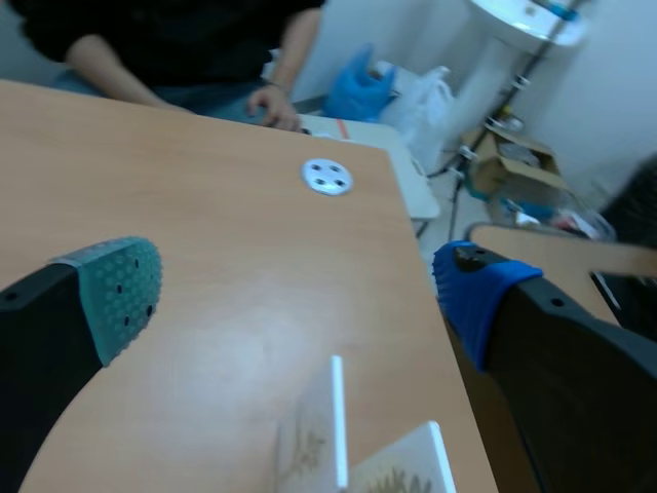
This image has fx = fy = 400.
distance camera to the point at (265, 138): 24.0 in
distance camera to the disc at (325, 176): 23.4 in
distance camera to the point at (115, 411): 12.6 in
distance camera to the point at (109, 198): 17.8 in
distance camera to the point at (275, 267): 18.2 in
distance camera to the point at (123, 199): 18.0 in
